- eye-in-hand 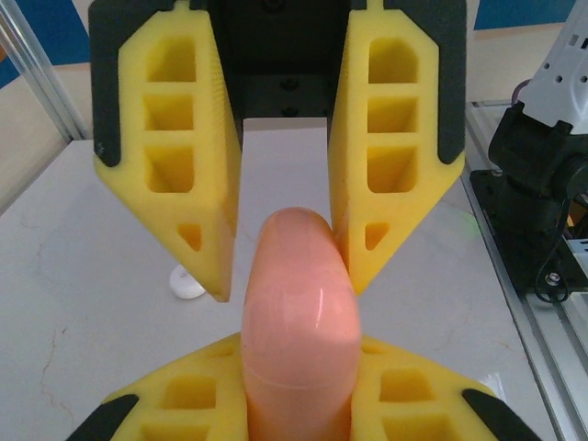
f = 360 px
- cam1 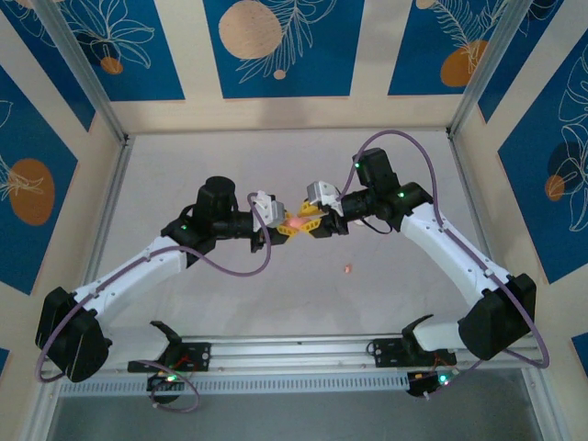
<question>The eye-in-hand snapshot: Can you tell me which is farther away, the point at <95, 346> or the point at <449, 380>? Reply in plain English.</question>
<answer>The point at <95, 346>.</answer>
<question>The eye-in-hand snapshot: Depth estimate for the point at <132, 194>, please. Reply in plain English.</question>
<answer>That's 75 millimeters.</answer>
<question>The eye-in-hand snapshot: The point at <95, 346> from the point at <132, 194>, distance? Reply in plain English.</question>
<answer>It's about 384 millimeters.</answer>
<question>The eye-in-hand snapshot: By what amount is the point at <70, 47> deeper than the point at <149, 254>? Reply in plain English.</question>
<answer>Something like 176 millimeters.</answer>
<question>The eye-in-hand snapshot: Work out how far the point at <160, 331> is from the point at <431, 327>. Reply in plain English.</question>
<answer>It comes to 283 millimeters.</answer>
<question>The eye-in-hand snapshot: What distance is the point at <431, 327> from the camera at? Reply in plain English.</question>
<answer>That's 357 millimeters.</answer>
